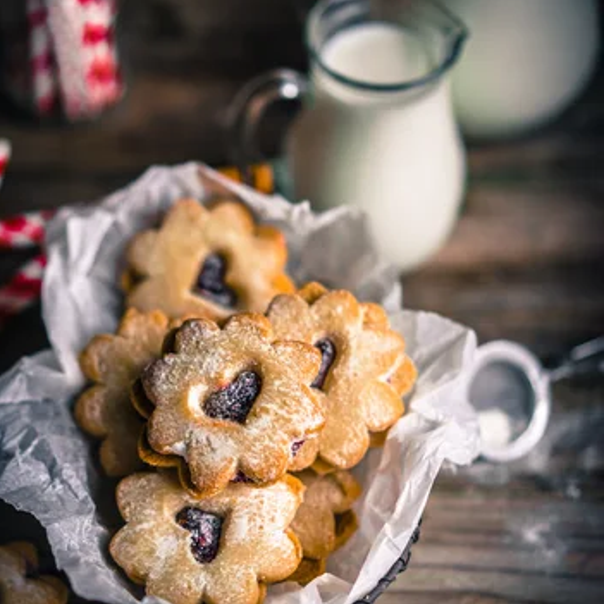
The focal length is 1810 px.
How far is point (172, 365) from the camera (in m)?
0.64
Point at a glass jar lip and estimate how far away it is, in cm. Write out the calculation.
Pixel: (400, 23)
Edges: (305, 30), (460, 54)
Size in pixels = √((460 - 305)² + (54 - 30)²) = 157 px
True size ≈ 6.3 cm
Distance from the camera = focal length · true size / size in pixels = 1810 · 6.3 / 157 = 72.6 cm
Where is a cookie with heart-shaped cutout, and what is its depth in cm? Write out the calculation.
Pixel: (207, 541)
Edges: (114, 537), (300, 544)
Size in pixels = √((300 - 114)² + (544 - 537)²) = 186 px
True size ≈ 6.5 cm
Distance from the camera = focal length · true size / size in pixels = 1810 · 6.5 / 186 = 63.3 cm
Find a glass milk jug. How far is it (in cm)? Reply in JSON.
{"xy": [370, 119], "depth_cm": 72.6}
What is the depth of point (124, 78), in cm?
84.4
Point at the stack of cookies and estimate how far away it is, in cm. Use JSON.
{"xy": [234, 410], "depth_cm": 63.5}
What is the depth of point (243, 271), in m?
0.70
